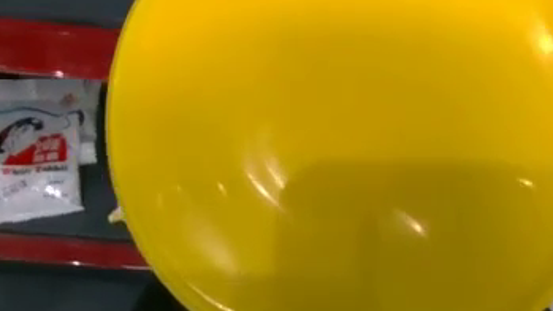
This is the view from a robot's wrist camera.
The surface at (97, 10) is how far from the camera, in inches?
15.8
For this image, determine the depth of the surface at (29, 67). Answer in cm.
40.3
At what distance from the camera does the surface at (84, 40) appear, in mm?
392
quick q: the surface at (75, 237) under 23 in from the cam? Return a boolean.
False
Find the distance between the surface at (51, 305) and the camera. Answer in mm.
1057
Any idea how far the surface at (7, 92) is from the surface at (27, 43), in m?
0.432
